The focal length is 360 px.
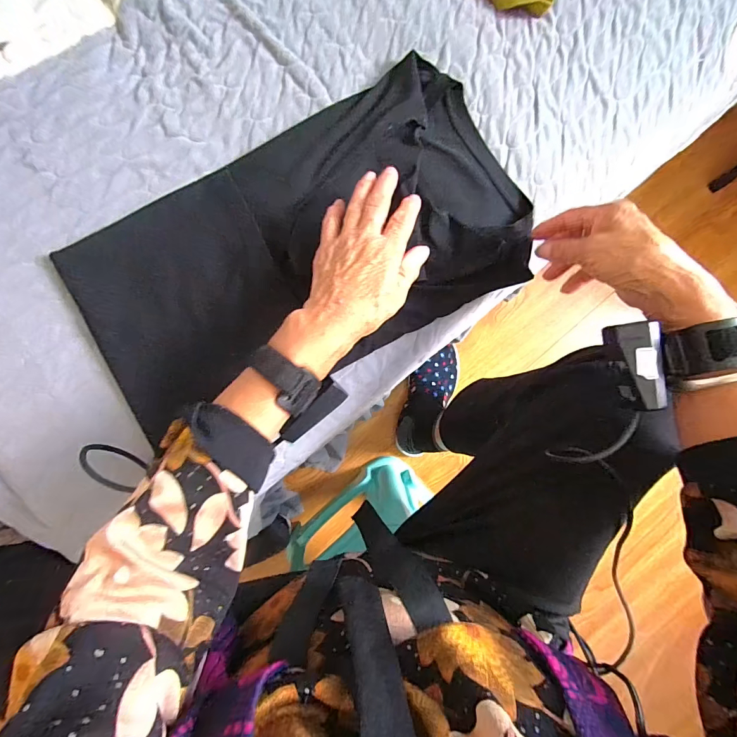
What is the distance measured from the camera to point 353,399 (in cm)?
41.0

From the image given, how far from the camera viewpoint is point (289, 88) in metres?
0.409

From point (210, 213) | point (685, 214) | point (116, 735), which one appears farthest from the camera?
point (685, 214)

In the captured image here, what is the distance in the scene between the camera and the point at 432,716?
192 millimetres

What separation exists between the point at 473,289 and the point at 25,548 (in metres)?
0.582

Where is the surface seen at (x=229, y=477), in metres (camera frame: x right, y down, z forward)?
(-0.098, 0.076, 0.256)

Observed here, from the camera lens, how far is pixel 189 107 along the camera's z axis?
40.5 cm

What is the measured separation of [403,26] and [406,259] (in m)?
0.304

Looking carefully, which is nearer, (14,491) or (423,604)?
(423,604)

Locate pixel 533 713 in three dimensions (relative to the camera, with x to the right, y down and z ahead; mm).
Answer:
(91, 190, 201)

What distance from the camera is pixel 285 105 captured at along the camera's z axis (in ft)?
1.336

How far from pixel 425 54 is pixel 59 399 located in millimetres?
553

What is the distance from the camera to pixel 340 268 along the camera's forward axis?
0.311 metres

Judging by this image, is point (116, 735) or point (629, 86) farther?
point (629, 86)

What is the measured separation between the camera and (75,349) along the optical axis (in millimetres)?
385

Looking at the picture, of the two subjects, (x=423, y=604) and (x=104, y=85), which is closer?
(x=423, y=604)

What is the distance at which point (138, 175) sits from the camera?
1.297 feet

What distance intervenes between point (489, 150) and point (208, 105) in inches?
12.45

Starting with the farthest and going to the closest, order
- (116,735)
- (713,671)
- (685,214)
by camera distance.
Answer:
1. (685,214)
2. (713,671)
3. (116,735)

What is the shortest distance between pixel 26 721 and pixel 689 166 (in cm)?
131.5

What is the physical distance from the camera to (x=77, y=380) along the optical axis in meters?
0.384

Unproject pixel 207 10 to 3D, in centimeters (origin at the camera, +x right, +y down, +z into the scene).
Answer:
(-18.3, -40.6, 41.4)

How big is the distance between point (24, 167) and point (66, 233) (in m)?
0.086
